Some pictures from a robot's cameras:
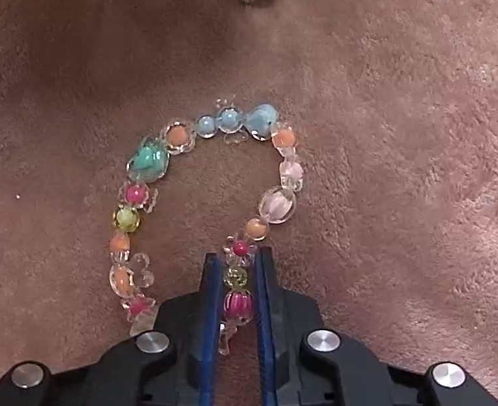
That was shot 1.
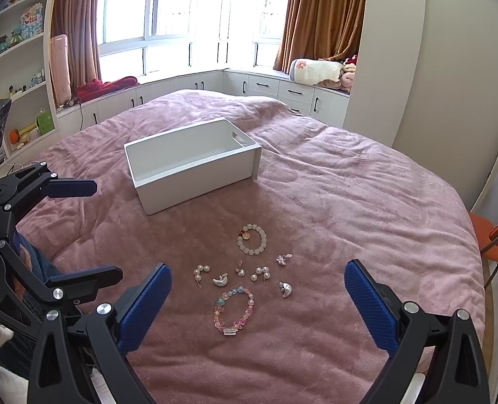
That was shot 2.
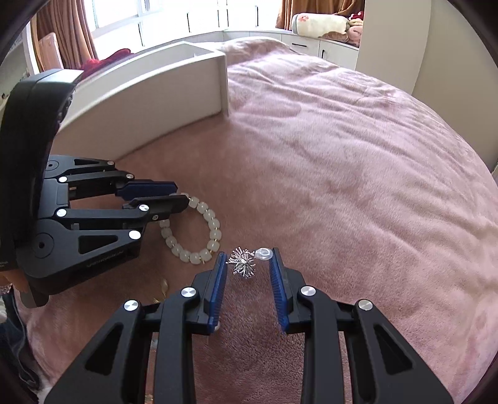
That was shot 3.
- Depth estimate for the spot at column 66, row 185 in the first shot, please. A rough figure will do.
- Around 13 centimeters.
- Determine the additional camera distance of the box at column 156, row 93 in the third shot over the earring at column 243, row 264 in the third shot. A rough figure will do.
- Around 6 centimeters.
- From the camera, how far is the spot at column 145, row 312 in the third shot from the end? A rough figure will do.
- Around 12 centimeters.
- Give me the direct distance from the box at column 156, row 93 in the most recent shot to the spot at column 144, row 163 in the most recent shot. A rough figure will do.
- Around 9 centimeters.
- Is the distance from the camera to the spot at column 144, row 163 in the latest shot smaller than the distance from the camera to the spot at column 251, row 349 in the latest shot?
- No.
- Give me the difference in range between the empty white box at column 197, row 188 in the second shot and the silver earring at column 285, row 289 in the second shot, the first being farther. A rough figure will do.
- Around 13 centimeters.
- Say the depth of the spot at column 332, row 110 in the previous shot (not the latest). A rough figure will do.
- Around 158 centimeters.
